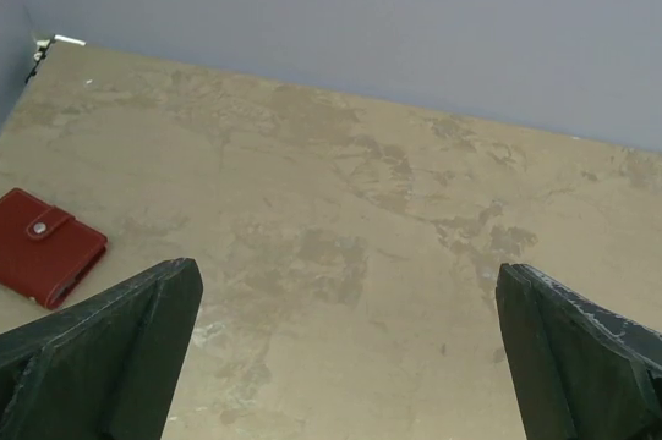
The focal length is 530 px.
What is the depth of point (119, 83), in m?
0.614
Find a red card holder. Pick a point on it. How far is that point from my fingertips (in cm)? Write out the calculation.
Where the fingertips would meet: pixel (345, 274), depth ~ 14.8 cm
Red card holder: pixel (25, 245), depth ~ 45.7 cm
Ahead = object depth - fingertip depth = 45.7 - 14.8 = 30.9 cm
Right of the fingertips ~ -29.9 cm
Down from the fingertips ~ 2.6 cm
Straight-line distance = sqrt(ahead**2 + right**2 + down**2) = sqrt(30.9**2 + (-29.9)**2 + 2.6**2) = 43.1 cm
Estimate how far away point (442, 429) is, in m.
0.474
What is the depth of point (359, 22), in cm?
61.4
